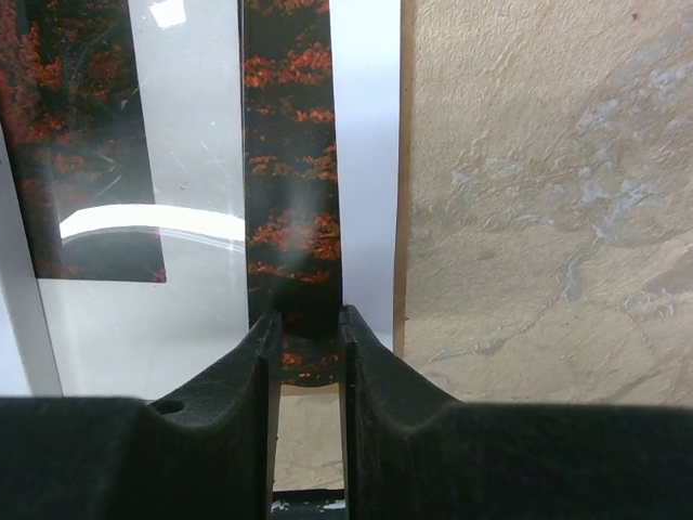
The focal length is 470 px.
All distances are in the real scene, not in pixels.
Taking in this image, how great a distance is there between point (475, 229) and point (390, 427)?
0.10m

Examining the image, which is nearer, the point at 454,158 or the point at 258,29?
the point at 258,29

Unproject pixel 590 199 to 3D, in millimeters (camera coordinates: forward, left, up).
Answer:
(139, -69, 17)

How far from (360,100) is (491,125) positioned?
3.5 centimetres

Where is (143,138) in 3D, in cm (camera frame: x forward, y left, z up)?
(11.5, 5.1, 3.1)

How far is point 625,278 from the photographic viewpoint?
0.15m

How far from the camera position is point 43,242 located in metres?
0.13

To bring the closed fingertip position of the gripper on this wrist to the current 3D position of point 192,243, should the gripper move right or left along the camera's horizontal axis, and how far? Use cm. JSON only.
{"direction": "left", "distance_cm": 3.1}

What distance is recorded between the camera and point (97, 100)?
110 millimetres

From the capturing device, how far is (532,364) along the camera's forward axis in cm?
17.0

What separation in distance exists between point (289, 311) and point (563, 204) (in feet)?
0.28

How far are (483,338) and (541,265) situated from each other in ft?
0.10

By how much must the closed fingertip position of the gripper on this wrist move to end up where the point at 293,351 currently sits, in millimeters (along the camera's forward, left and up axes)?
(6, 5, -12)

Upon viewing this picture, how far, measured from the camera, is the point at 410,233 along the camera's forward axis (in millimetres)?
139

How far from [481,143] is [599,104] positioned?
3.1 centimetres

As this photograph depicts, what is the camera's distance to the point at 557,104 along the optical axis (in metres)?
0.12

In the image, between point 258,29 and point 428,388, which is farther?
point 258,29

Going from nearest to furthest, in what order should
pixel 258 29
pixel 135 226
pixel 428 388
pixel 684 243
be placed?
pixel 428 388 → pixel 258 29 → pixel 135 226 → pixel 684 243

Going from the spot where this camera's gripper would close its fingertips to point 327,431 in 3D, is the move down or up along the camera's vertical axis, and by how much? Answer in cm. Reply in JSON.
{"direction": "down", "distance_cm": 4.8}

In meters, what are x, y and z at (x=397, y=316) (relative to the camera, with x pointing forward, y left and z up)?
(0.153, -0.016, -0.018)

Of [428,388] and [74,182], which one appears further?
[74,182]

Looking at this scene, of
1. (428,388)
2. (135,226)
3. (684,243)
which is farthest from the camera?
(684,243)

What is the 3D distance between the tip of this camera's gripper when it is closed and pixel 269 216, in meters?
0.04

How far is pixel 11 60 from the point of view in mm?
104

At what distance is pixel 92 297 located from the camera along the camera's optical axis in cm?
13.6

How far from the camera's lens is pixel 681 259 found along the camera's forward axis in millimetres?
152

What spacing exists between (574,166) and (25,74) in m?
0.14
